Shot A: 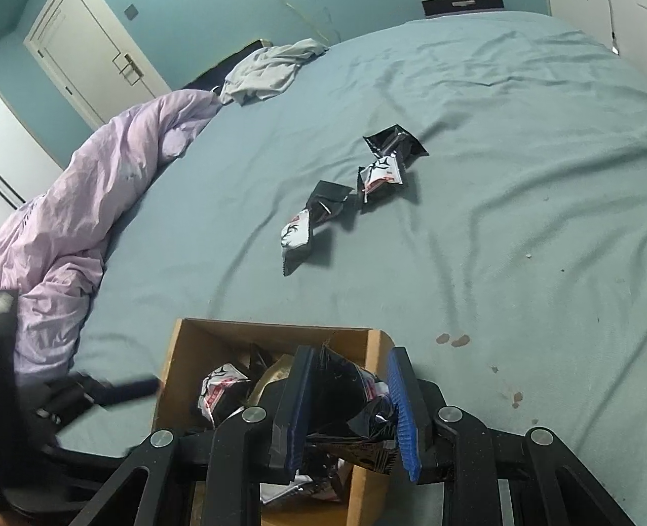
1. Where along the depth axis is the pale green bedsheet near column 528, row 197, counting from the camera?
Approx. 24.6cm
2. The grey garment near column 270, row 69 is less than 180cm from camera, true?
Yep
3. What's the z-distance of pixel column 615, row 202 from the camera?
Approx. 19.5cm
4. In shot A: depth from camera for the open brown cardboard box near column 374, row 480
Approx. 14.6cm
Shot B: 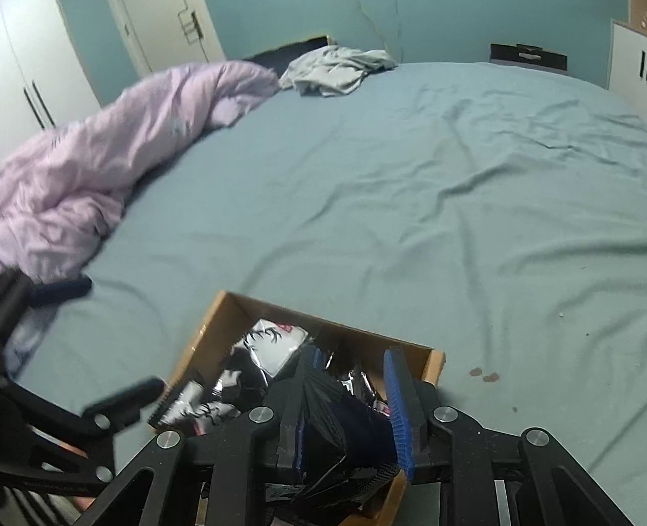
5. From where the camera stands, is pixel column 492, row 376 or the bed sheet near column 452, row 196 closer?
Pixel column 492, row 376
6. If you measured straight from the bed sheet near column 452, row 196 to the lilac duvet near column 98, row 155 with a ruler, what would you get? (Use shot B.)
Approx. 71.7cm
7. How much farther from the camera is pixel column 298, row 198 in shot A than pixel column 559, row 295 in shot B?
15.8cm
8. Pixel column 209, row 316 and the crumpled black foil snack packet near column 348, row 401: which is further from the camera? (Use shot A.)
Pixel column 209, row 316
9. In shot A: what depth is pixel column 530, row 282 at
Approx. 20.6cm
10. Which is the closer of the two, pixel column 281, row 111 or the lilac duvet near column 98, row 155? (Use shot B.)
The lilac duvet near column 98, row 155
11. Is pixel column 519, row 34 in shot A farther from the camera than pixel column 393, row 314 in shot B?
Yep
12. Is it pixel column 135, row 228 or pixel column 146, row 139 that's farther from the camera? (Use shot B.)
Pixel column 146, row 139
